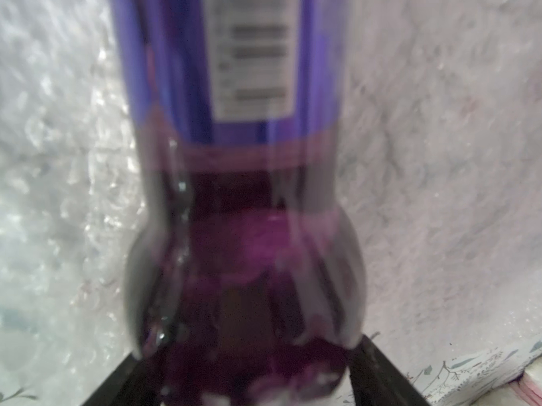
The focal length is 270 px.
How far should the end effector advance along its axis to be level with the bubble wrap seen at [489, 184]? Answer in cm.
4.5 cm
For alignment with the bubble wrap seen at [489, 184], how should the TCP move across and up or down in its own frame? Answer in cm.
Right: 10.0 cm and up: 4.1 cm
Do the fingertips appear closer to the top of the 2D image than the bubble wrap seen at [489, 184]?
No
